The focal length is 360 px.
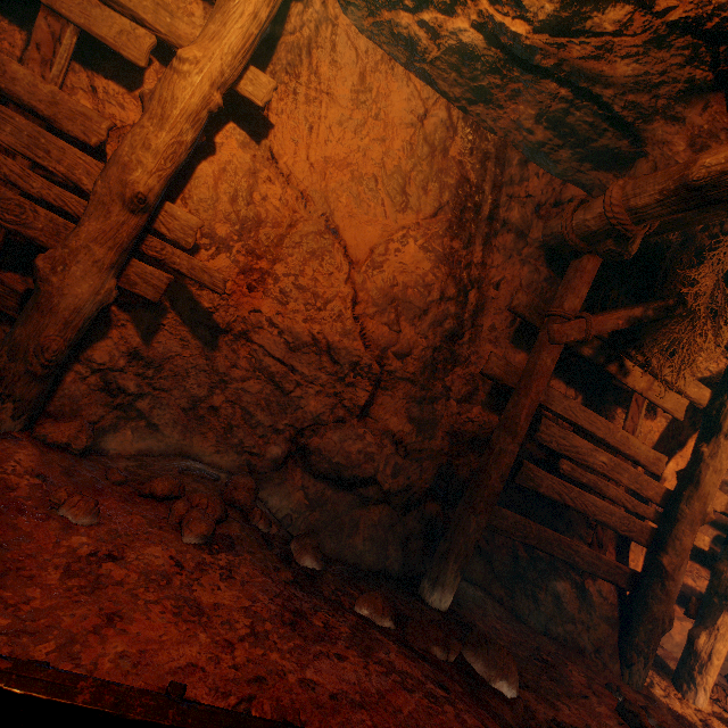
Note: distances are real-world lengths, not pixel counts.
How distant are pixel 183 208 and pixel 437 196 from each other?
246 centimetres

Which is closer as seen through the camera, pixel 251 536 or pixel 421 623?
pixel 421 623

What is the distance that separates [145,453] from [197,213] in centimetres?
213

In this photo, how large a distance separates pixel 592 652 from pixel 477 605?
133 centimetres

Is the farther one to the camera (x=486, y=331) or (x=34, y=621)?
(x=486, y=331)

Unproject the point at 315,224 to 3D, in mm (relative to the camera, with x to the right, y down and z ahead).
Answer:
(-474, -1368, 3572)

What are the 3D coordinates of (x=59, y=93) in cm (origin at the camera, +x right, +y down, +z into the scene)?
(-213, -189, 255)

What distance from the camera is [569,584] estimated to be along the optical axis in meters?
4.11

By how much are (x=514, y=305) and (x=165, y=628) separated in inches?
141

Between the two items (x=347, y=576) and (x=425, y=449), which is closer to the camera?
(x=347, y=576)

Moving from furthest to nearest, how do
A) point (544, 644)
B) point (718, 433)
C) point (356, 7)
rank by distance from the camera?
point (718, 433) → point (544, 644) → point (356, 7)

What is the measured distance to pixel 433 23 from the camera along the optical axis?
3.13m

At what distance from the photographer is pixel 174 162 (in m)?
2.59

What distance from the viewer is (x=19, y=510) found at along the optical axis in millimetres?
1934

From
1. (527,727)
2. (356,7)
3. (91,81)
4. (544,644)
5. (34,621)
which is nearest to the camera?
(34,621)

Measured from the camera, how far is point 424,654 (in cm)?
238

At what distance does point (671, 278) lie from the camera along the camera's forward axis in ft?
12.2

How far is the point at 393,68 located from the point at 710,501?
5.75 m

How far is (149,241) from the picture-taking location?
2.75 m

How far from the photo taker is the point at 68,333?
2.43 m

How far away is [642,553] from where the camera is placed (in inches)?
191

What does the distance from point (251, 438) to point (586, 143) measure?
14.2ft

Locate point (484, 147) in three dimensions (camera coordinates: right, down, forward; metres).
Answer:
(1.29, -2.33, 3.92)
